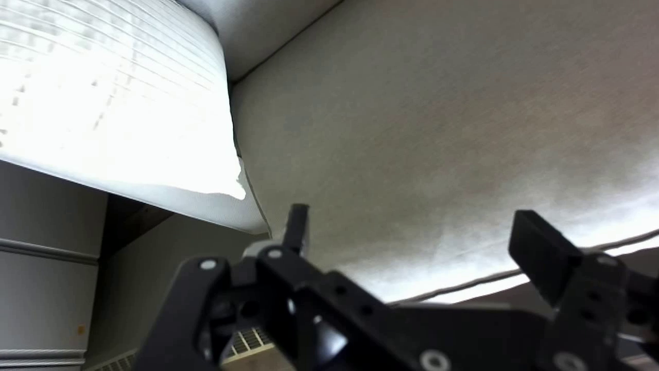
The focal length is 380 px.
The depth of the surface at (329, 174) is 555 millimetres.
Measured from the camera, the surface at (420, 170) is 484 millimetres away.
Of the surface at (20, 272) and the surface at (644, 175), the one nearer the lens is the surface at (644, 175).
The camera sees the surface at (29, 260) at a depth of 1074 millimetres.
The surface at (316, 177) sits 569 millimetres from the camera.
Looking through the camera, the surface at (198, 317) is about 88 millimetres away.
